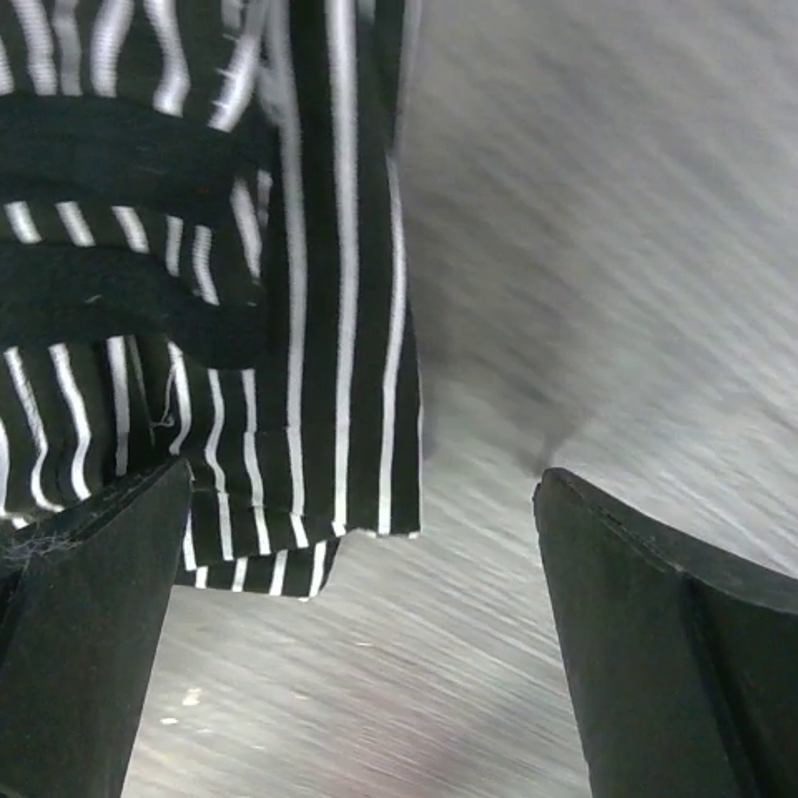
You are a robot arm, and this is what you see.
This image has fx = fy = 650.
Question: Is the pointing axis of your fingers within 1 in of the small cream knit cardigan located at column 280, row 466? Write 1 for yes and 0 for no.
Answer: This image doesn't seem to have a small cream knit cardigan in it.

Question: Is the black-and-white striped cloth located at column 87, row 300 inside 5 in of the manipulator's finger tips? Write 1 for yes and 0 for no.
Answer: 1

